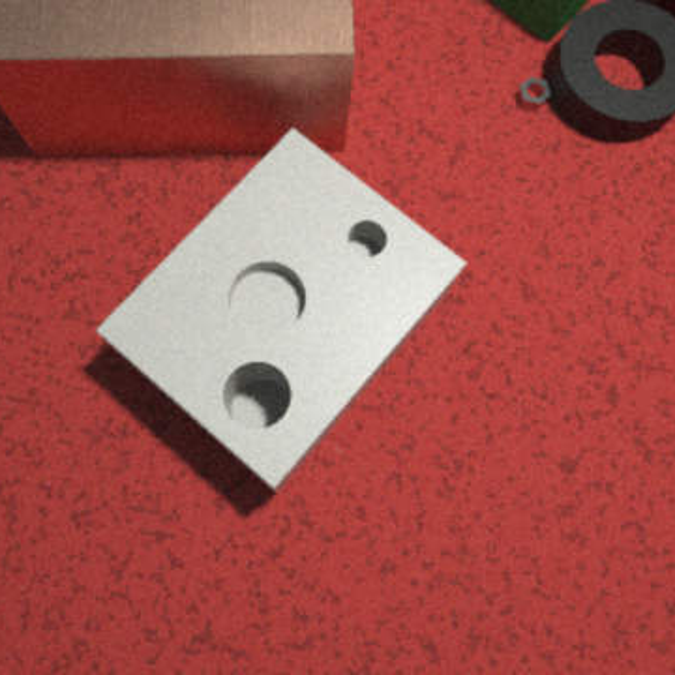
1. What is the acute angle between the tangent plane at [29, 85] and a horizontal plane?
90°
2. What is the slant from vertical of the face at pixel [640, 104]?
90°
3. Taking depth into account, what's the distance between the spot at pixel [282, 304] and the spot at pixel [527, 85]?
6.5 in
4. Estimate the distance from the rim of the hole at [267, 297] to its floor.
0.3 in
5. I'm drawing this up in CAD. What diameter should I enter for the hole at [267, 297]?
1.2 in
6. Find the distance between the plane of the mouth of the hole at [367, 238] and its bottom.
0.7 in
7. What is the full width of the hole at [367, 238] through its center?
0.6 in
